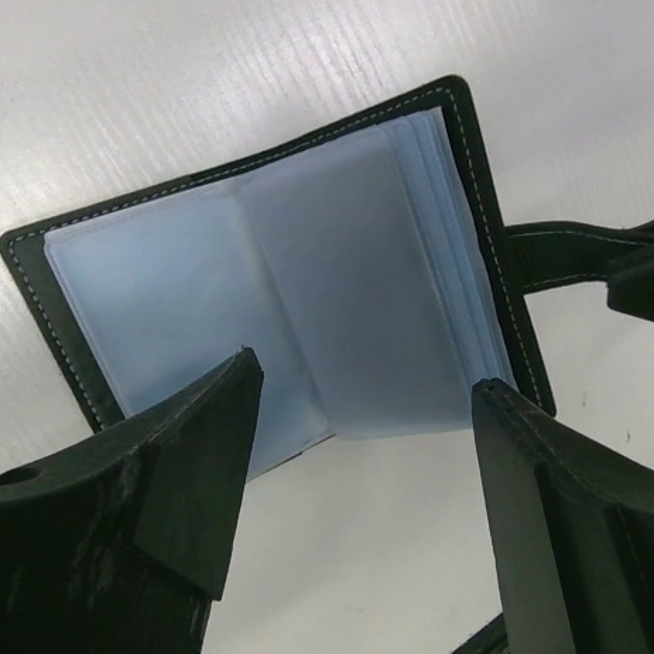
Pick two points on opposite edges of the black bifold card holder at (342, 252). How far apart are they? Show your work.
Actual size: about 10.0 cm
Edges: (233, 163), (309, 445)
Apparent size = sqrt((309 - 233)^2 + (445 - 163)^2) = 292 px
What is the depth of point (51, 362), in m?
0.170
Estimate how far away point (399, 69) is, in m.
0.197
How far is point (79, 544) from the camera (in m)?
0.064
